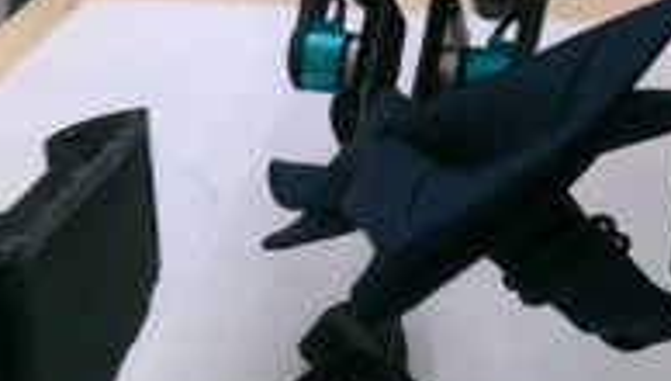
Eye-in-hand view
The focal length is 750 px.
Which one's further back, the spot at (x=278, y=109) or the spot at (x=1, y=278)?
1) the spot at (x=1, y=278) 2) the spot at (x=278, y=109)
2
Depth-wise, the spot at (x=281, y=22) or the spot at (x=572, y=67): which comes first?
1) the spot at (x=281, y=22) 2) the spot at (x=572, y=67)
2
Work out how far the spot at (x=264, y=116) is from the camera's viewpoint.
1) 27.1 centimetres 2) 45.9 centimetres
2
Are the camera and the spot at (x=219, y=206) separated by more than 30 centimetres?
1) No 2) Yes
2
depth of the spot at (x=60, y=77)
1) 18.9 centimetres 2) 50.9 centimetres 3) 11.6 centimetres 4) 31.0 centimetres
2
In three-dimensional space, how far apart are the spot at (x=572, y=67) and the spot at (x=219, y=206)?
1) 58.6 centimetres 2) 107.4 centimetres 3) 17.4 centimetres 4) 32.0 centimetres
4
